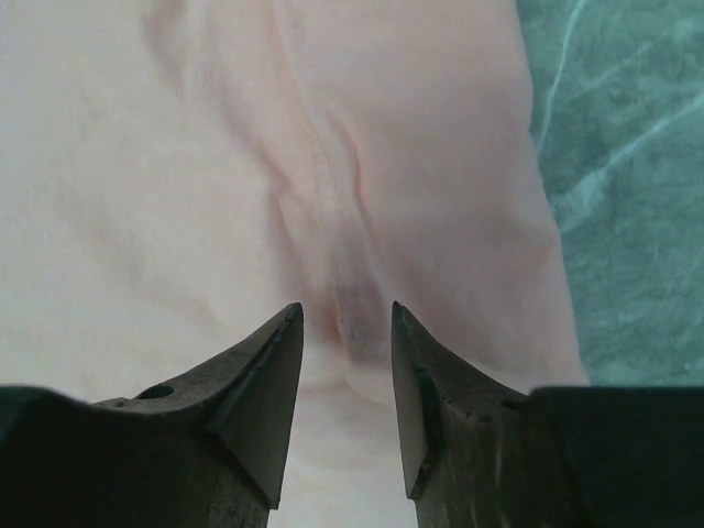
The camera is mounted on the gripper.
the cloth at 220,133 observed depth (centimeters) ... 15.6
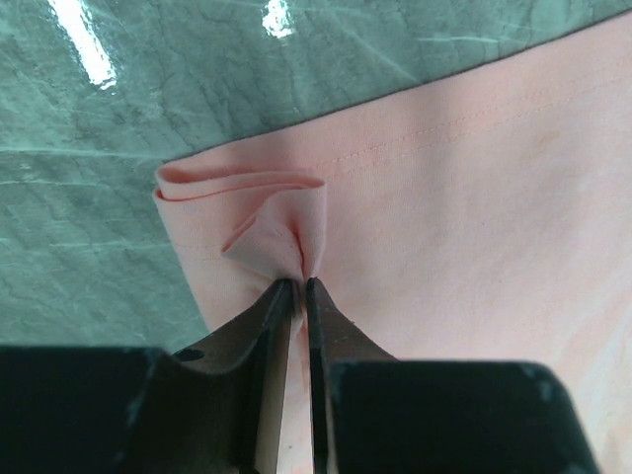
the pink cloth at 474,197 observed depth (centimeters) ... 17.4
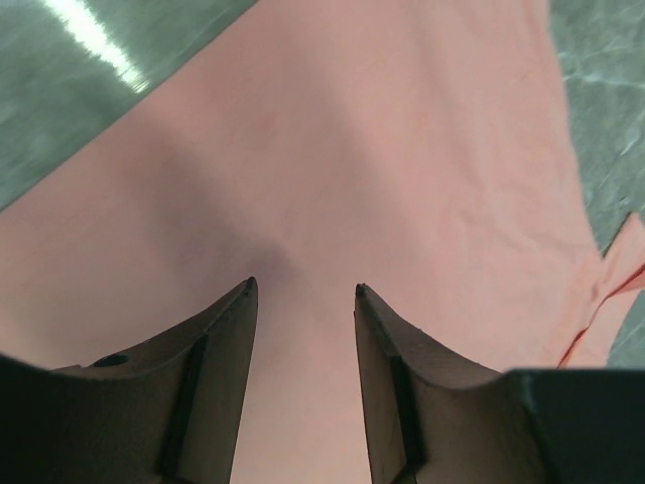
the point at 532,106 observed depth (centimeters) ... 27.3
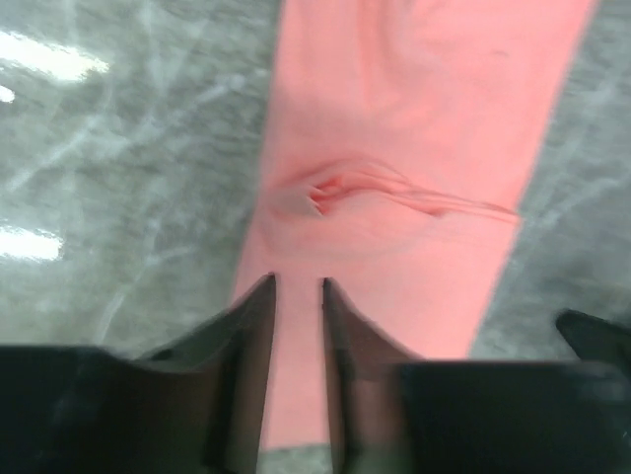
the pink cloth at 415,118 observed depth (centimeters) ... 25.7
